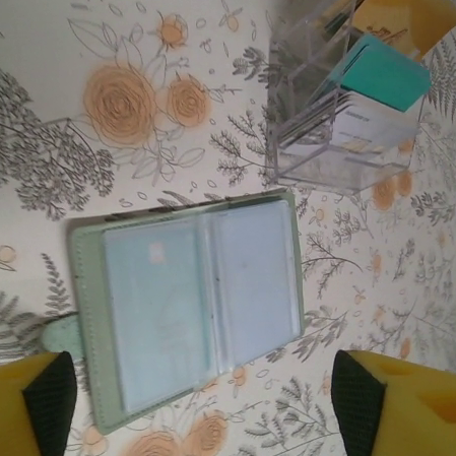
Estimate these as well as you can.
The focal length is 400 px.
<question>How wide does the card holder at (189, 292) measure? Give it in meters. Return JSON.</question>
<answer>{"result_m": 0.100}</answer>
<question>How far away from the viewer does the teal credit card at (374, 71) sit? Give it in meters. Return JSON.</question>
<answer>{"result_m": 0.237}</answer>
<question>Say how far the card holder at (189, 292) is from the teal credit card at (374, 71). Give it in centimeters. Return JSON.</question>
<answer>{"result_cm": 17.2}</answer>
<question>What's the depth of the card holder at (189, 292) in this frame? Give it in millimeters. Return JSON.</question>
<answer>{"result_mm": 227}</answer>
